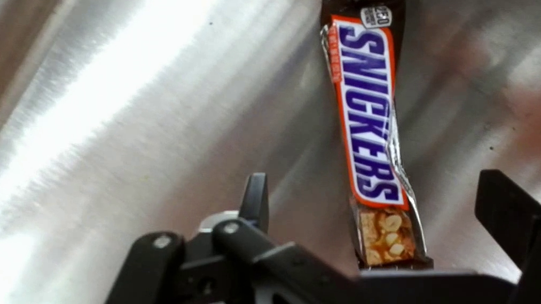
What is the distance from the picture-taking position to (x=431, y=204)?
0.185 m

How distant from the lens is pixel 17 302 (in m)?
0.210

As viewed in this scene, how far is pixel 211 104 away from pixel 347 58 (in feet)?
0.229

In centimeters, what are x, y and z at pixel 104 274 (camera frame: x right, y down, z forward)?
(-8.3, 6.2, 20.5)

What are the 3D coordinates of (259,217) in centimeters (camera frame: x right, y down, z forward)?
(-0.3, 2.1, 12.5)

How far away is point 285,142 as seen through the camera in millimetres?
188

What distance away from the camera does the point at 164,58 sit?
18.8 cm

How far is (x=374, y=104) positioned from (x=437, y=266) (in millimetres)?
91

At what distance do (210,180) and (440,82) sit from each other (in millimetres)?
120

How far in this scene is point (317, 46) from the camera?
18.1 cm

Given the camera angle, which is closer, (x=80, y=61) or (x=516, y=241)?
(x=516, y=241)

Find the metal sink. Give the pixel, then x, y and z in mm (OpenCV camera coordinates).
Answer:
(156,130), at (-55, -10, 193)

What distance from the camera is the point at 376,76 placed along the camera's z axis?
15.6cm

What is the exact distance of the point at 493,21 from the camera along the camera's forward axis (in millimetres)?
172

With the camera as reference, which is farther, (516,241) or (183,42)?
(183,42)

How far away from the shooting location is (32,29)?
0.179 meters

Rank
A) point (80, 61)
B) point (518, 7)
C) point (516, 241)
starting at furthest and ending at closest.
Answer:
point (80, 61) > point (518, 7) > point (516, 241)

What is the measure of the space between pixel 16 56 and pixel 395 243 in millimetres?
188
